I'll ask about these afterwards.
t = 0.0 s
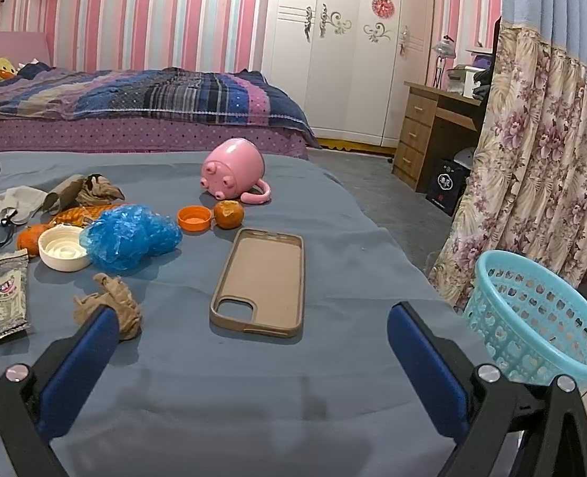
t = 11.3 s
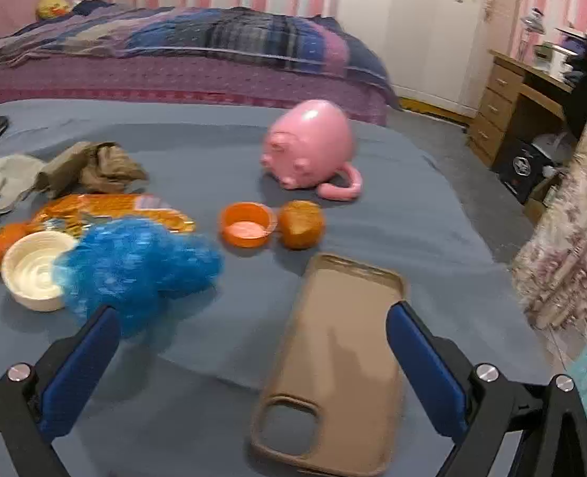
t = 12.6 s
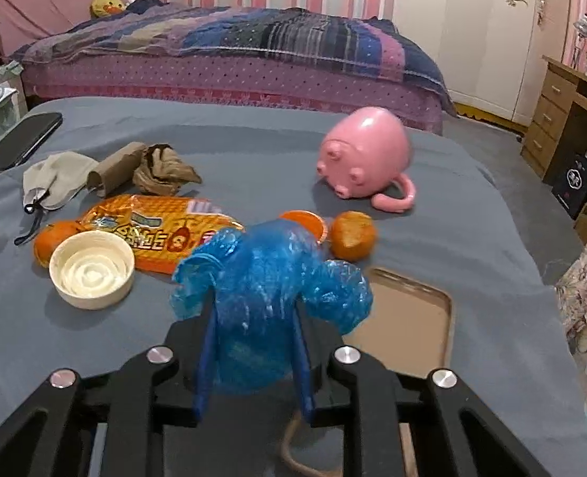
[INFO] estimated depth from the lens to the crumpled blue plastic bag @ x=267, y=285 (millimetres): 107
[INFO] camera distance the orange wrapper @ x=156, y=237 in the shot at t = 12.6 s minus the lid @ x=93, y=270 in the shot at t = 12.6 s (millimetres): 41
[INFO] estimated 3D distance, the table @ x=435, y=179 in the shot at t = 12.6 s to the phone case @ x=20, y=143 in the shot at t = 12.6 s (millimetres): 526
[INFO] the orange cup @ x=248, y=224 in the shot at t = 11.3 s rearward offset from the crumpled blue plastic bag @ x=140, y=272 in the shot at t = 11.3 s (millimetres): 108
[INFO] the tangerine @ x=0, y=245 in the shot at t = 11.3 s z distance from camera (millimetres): 163
